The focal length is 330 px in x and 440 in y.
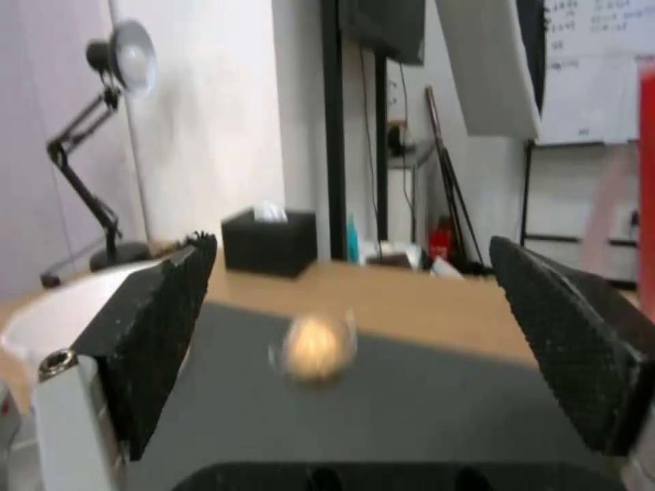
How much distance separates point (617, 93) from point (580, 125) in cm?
21.6

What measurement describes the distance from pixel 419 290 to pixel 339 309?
16.9 cm

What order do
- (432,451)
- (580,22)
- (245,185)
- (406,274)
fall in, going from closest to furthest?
(432,451), (406,274), (245,185), (580,22)

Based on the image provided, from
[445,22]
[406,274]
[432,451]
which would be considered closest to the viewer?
[432,451]

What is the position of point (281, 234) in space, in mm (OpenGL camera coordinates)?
(-102, 17, -731)

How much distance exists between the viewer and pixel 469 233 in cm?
276.3

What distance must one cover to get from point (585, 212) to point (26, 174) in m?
3.171

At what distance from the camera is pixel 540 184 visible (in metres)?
2.486

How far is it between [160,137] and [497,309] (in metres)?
0.936

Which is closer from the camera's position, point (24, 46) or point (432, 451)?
point (432, 451)

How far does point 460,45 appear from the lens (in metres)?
1.591

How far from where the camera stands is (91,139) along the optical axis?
1.011 metres

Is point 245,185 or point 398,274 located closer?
point 398,274

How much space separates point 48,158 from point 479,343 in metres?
1.416

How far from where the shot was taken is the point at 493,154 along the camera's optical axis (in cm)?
256.3

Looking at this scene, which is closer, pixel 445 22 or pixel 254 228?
pixel 254 228

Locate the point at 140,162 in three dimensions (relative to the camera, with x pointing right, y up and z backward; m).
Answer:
(-0.578, 0.190, -1.020)

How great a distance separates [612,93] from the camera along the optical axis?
2.046 m

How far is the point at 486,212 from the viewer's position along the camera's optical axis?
2.679 m

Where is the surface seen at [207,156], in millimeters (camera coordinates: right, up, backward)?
(-332, 183, -917)

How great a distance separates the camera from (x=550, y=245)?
2.505 m

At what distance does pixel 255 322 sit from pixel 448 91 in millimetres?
2474

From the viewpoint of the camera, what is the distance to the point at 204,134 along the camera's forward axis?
2.972 feet
